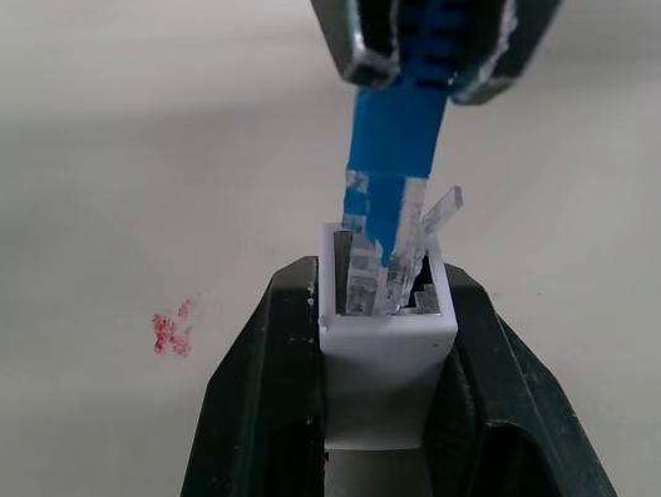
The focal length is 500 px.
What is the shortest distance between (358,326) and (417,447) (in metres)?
0.030

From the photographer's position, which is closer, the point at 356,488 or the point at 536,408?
the point at 536,408

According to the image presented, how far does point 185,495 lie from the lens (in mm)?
55

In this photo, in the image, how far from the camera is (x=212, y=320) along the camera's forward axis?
11.3 centimetres

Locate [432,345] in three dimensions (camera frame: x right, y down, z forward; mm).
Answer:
(14, 13, 67)

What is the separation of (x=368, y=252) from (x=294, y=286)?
0.70 inches

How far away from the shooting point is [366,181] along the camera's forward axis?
6.0 cm

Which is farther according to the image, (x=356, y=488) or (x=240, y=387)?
(x=356, y=488)

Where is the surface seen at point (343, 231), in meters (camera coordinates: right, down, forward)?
(0.002, -0.003, 0.079)

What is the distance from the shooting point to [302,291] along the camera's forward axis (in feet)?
0.243

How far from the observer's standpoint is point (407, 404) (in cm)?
7.5

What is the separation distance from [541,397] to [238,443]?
38mm

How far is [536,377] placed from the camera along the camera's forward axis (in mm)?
66

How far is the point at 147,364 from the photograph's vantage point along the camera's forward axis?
0.107m

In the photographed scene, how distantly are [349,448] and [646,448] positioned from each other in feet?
0.185

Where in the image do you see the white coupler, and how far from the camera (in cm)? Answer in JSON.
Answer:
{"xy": [383, 354], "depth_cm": 6.8}

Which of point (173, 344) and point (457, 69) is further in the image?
point (173, 344)

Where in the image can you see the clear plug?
(398, 241)

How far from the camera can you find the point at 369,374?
70 millimetres
